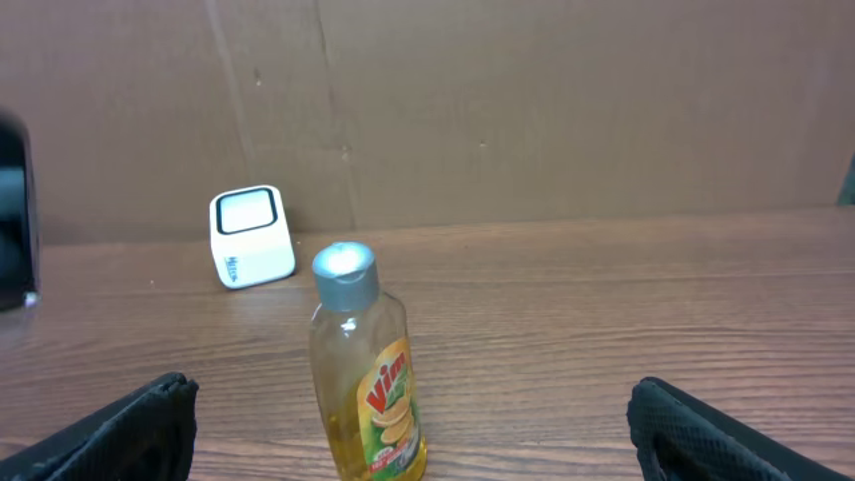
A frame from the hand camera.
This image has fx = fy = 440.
(1) Does the bottle at [368, 368] sit on the left-hand side of the gripper in this picture? (yes/no)
Solution: yes
(2) Tool tip moves 7 centimetres along its heading. Still short of the bottle at [368, 368] afterwards? (yes/no)
Solution: yes
